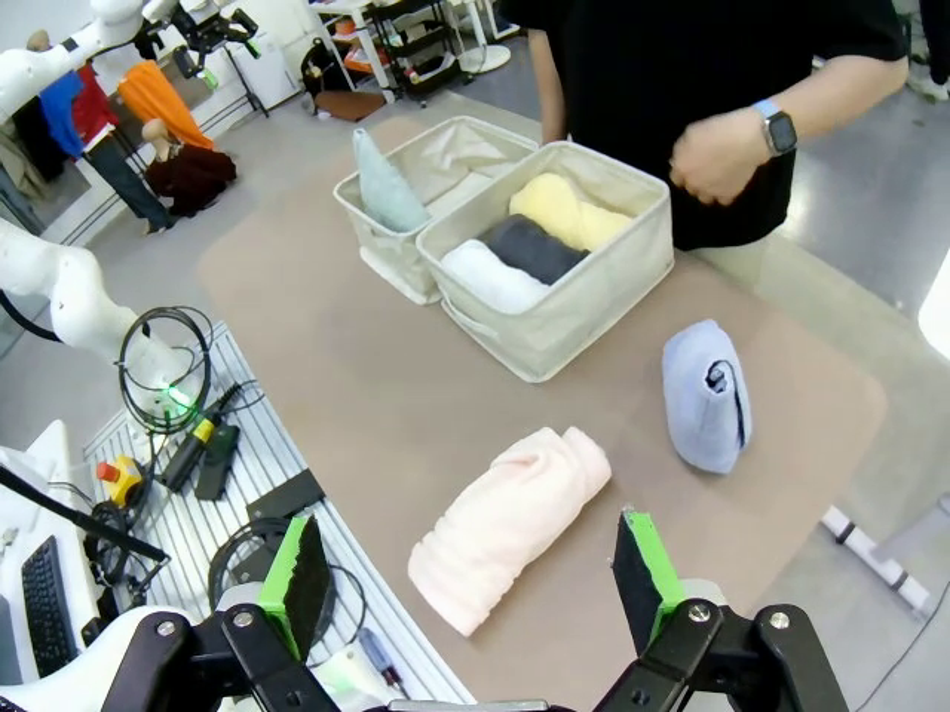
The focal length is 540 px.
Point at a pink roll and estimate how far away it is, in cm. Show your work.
Pixel: (508, 522)
Endpoints: (429, 605), (583, 433)
Span in pixels = √((583 − 429)² + (605 − 433)²) = 231 px
Real span ≈ 23.6 cm
Distance from the camera = focal length × real span ÷ span in pixels = 540 × 23.6 ÷ 231 = 55.2 cm
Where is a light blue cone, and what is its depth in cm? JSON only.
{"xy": [705, 395], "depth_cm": 41.1}
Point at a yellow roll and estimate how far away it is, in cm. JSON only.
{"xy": [572, 212], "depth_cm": 70.2}
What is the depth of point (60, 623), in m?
0.70
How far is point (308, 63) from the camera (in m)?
3.30
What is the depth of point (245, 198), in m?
3.00
